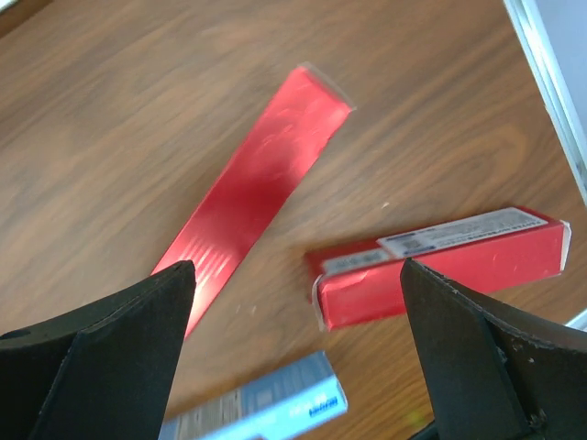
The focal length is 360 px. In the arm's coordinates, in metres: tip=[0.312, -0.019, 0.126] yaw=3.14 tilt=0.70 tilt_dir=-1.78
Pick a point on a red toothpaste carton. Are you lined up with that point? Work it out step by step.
Red toothpaste carton: pixel (493, 251)
Spot straight below the gripper: (271, 220)
Offset right in the picture ≈ 0.151 m
Offset up in the picture ≈ -0.020 m
Picture right, in the arm's axes = (cos(yaw), sin(yaw)) = (cos(3.14), sin(3.14)) = (-1.000, 0.002)
Picture up, in the arm's axes = (-sin(yaw), cos(yaw)) = (-0.002, -1.000)
Move = offset right * picture right + offset up * picture up = 0.151 * (-1.000, 0.002) + (-0.020) * (-0.002, -1.000) = (-0.151, 0.020) m
Goal = tip + move = (0.312, -0.019) + (-0.151, 0.020) = (0.161, 0.001) m
Distance to move = sqrt((-0.151)^2 + 0.020^2) = 0.152 m
Lined up (within 0.02 m)? 0.152 >= 0.02, so no
